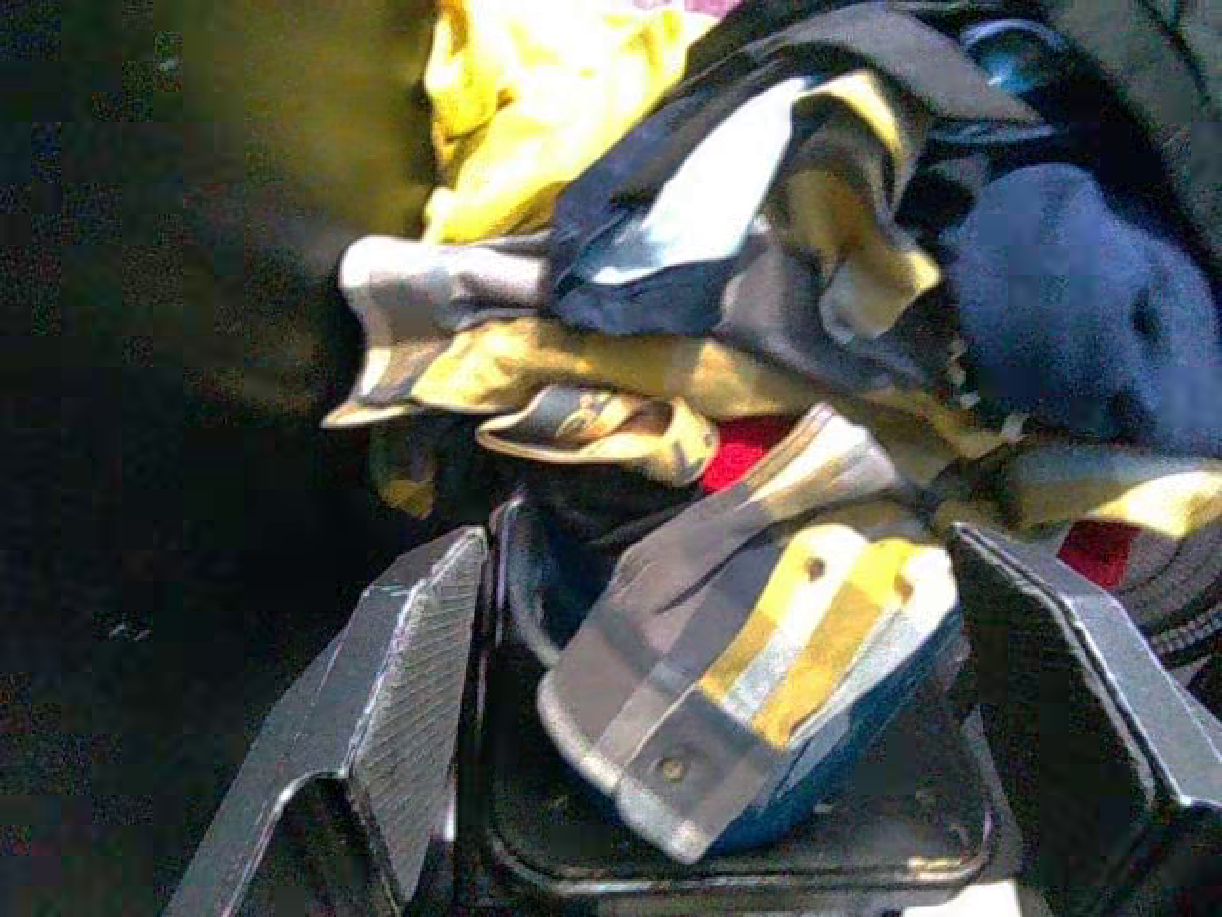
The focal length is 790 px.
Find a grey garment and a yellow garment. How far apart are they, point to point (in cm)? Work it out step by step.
Grey garment: pixel (663, 619), depth ≈ 26.7 cm
Yellow garment: pixel (537, 85), depth ≈ 39.8 cm
Offset in the image plane ≈ 24.9 cm
Depth offset = 39.8 − 26.7 = 13.1 cm
Straight-line distance = √(offset in the image plane² + depth offset²) = √(24.9² + 13.1²) = 28.1 cm
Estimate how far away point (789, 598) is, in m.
0.27
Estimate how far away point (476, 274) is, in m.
0.32
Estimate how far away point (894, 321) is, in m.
0.27
